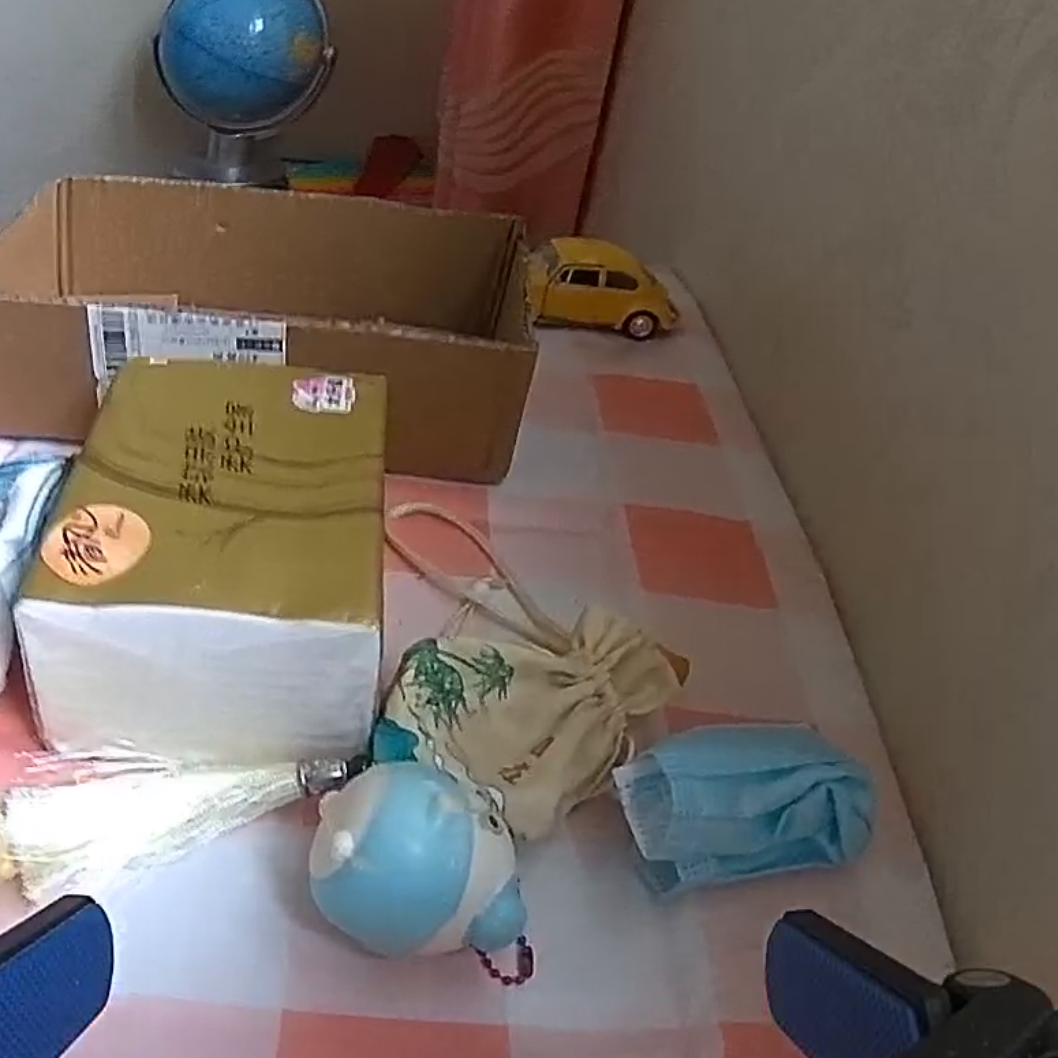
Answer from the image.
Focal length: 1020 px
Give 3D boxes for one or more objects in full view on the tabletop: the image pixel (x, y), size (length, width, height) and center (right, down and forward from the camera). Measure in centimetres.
1. blue round toy: [406, 859]; [5.0, 3.4, 4.5]; [-2.7, 8.6, 23.1] cm

